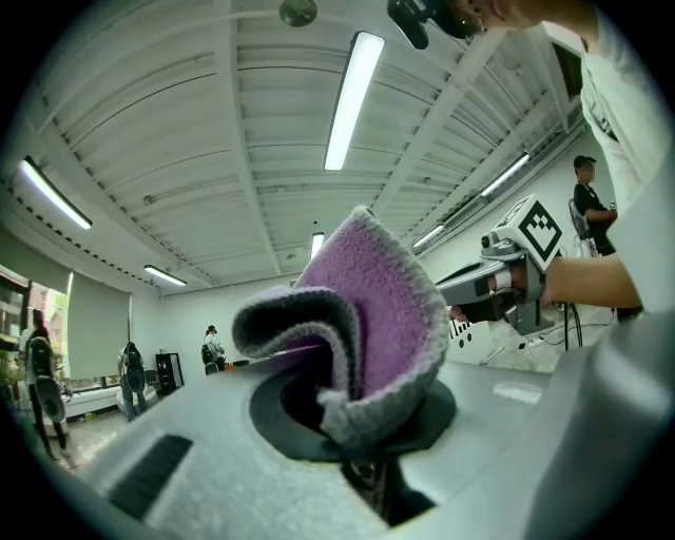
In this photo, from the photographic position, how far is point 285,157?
59.10 inches

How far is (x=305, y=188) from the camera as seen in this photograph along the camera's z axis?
2.014m

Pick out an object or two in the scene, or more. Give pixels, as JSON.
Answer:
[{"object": "cloth", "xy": [372, 315]}]

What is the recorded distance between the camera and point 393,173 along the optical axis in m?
2.076

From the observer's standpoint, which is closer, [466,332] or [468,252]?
[466,332]

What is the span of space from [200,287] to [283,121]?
453.0 cm

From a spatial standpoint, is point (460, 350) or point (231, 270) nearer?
point (460, 350)

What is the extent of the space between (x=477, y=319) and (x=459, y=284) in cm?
6.7

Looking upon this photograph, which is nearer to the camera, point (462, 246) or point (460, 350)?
point (460, 350)

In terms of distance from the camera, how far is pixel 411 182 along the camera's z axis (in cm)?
238.9

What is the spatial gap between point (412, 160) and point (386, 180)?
553 mm

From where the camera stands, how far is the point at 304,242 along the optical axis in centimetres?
335.1

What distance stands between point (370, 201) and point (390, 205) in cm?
48.2

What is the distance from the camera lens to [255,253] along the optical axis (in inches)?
125.71

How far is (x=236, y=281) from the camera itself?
3880mm

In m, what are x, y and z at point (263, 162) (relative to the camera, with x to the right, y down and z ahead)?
(-0.866, -1.115, 1.468)

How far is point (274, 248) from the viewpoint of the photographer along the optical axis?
3.243 meters

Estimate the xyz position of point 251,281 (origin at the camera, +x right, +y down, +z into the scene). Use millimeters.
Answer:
(-2564, 467, 4141)
